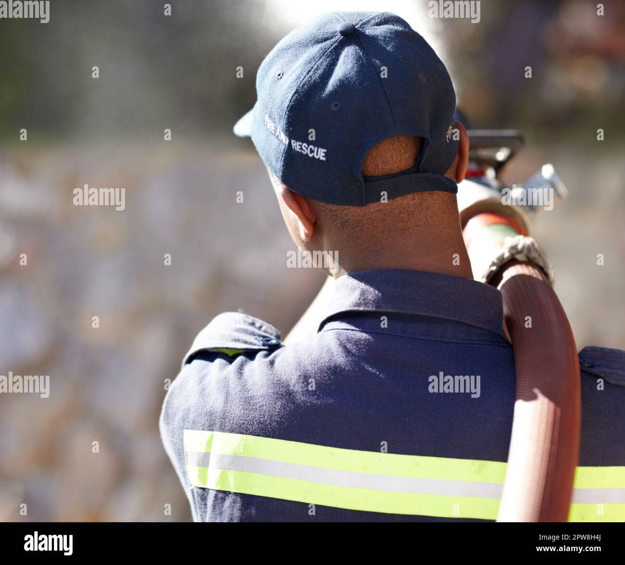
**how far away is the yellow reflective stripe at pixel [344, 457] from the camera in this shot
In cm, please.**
About 86.0 centimetres from the camera.

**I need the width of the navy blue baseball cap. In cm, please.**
Around 17.9 centimetres across.

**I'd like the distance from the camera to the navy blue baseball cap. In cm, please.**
About 84.3 centimetres.

